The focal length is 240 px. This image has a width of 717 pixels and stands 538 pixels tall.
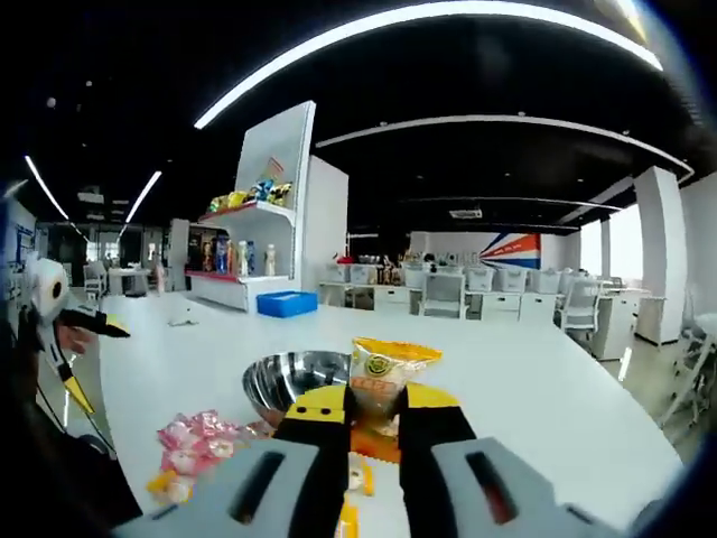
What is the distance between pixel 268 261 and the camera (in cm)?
124.3

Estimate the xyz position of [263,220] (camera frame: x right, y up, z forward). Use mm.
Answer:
(-609, 287, 1251)

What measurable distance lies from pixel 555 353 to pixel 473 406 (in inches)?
15.91

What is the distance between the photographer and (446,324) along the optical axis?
0.952m

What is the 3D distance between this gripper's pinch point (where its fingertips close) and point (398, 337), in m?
0.672

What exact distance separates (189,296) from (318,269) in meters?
1.991

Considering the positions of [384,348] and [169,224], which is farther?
[169,224]

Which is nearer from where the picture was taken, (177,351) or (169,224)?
(177,351)

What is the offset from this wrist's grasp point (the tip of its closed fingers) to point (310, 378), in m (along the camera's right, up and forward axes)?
(-0.107, -0.124, 0.225)

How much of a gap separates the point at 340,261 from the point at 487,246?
5.272 metres

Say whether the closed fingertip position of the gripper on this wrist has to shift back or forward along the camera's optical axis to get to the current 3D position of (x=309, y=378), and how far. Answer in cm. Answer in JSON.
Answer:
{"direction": "forward", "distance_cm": 22.5}

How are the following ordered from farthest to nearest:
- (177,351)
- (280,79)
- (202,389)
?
(280,79)
(177,351)
(202,389)

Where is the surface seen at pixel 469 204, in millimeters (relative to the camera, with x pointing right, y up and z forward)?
(2698, 1744, 5745)

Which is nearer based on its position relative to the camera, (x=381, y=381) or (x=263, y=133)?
(x=381, y=381)

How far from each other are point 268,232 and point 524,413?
1437 mm

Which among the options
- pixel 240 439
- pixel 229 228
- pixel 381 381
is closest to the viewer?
pixel 381 381

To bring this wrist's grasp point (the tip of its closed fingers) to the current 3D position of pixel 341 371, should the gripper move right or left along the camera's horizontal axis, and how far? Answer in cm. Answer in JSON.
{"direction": "left", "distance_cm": 5.6}

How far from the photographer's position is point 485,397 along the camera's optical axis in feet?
1.208

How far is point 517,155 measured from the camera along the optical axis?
2810 millimetres

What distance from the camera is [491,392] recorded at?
1.249 feet

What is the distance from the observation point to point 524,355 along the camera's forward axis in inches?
21.06

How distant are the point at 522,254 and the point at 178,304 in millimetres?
7481

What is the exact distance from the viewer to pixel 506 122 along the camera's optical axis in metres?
2.167

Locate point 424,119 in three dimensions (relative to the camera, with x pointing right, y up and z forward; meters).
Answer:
(0.661, 1.810, 2.371)

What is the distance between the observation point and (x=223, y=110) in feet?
5.563

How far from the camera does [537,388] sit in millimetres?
358

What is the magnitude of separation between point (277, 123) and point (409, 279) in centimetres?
191.9
